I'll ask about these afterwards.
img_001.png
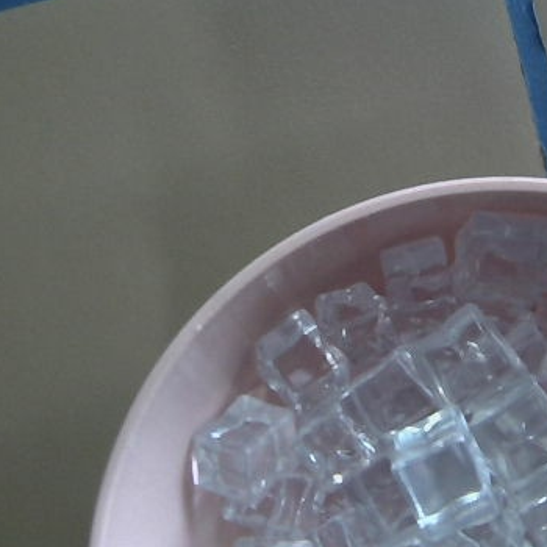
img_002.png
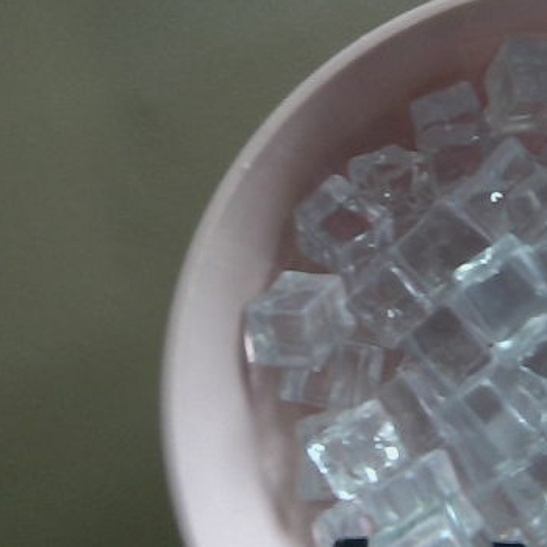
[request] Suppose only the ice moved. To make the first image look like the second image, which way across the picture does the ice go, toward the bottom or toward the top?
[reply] toward the top
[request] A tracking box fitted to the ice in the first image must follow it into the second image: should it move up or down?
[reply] up
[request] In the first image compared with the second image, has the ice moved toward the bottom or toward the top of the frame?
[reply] toward the bottom
